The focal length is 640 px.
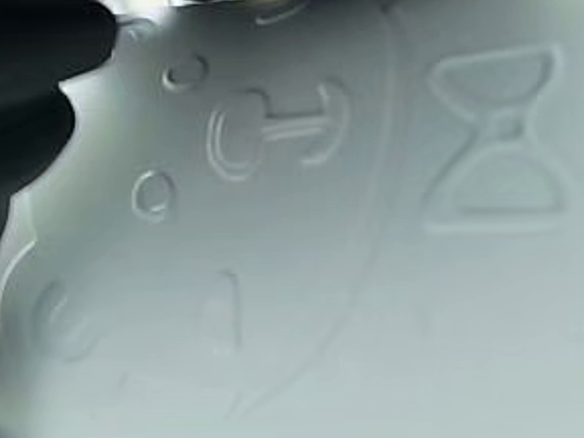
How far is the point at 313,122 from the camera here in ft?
0.267

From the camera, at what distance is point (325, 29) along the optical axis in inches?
3.35

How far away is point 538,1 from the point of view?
7.9 centimetres

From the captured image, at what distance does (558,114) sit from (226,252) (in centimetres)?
4.2

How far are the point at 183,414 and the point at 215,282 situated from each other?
0.058 ft

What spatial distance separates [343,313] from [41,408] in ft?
0.146

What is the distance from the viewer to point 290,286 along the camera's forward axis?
79 millimetres

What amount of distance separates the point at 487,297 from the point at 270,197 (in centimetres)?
2.8

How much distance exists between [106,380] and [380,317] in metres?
0.037

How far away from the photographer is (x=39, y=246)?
0.284ft

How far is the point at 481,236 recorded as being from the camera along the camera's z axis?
2.95 inches

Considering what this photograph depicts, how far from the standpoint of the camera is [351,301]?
0.077 m

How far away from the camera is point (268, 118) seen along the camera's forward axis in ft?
0.272

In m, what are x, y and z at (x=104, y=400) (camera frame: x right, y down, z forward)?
(-0.025, 0.024, 0.085)

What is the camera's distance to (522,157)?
0.246 feet

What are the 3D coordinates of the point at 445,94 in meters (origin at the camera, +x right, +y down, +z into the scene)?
(0.019, -0.015, 0.079)

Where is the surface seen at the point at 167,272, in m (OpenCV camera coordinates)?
(-0.016, 0.007, 0.082)

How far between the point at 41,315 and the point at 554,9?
0.077 metres
